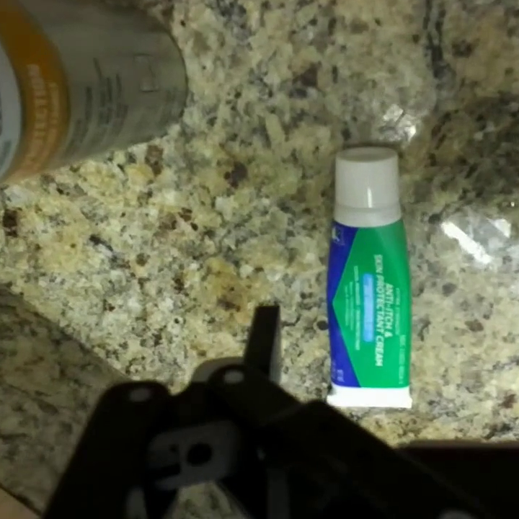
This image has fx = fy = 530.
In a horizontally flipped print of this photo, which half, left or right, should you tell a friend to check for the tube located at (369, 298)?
left
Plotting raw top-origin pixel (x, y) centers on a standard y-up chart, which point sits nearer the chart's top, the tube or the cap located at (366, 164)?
the tube
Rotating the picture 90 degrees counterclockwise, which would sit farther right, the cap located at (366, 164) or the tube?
the tube
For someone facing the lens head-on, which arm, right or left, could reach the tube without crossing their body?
left
